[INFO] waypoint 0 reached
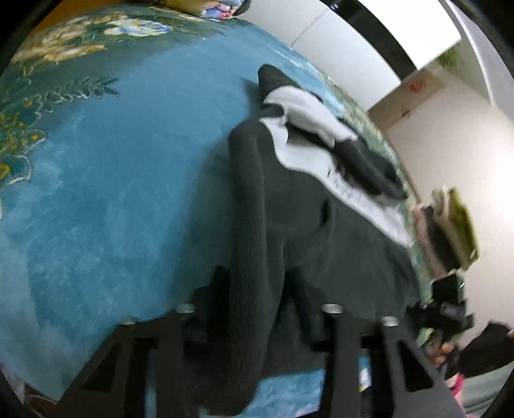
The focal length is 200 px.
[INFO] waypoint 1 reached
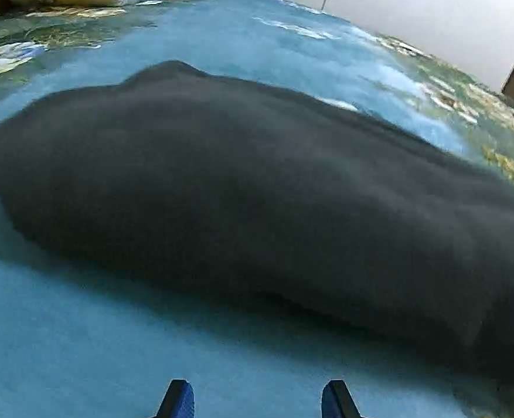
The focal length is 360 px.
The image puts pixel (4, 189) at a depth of fifteen centimetres.
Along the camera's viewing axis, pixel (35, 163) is fifteen centimetres out.
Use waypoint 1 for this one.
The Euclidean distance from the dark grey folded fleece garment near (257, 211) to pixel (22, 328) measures twelve centimetres.
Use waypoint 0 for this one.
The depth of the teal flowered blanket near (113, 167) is twelve centimetres.
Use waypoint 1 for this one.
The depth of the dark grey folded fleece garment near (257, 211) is fourteen centimetres.
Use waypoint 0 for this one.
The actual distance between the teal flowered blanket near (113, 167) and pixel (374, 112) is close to three hundred seventy-three centimetres.
